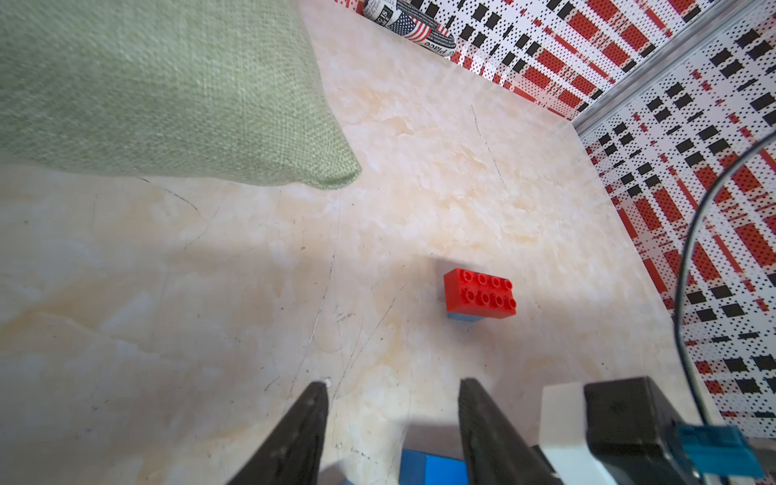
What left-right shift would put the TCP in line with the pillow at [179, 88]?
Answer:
Something like 79 mm to the left.
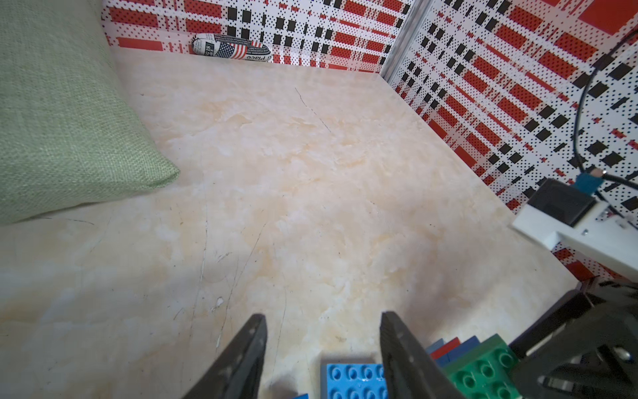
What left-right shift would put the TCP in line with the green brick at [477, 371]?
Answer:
Something like 122 mm to the right.
